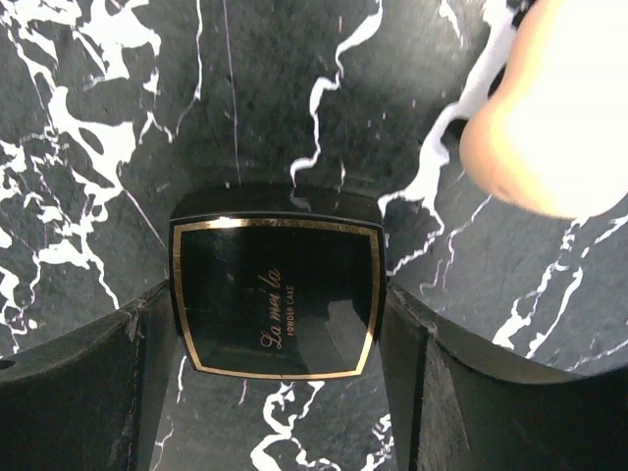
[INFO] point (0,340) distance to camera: 0.183 m.
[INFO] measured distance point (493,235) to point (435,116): 0.045 m.
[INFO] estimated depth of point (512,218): 0.136 m.
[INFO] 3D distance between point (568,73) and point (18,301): 0.201 m.
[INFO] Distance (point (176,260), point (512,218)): 0.104 m.
